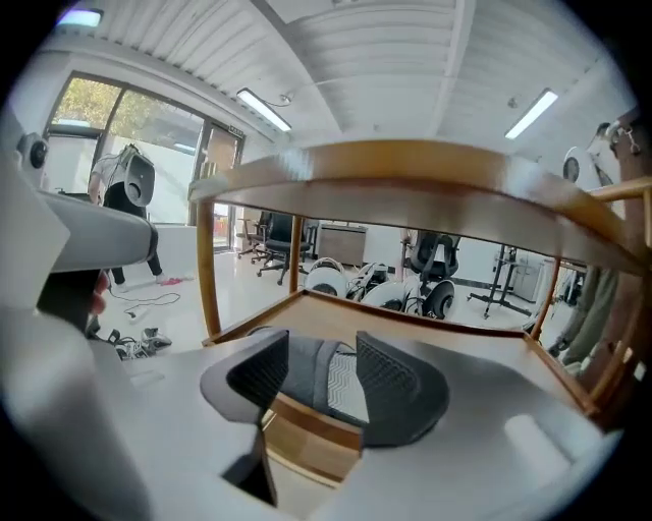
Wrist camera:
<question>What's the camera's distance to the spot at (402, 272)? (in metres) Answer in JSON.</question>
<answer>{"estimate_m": 1.809}</answer>
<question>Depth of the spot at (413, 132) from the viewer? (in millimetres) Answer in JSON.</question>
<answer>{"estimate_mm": 2191}</answer>
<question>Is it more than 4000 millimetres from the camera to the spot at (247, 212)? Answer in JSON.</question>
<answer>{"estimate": false}</answer>
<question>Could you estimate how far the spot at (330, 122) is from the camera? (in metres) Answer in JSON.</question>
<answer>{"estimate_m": 2.438}</answer>
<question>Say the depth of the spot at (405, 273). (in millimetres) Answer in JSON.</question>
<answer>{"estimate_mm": 1757}</answer>
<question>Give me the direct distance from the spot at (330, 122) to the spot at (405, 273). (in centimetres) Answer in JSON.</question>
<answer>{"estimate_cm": 306.6}</answer>
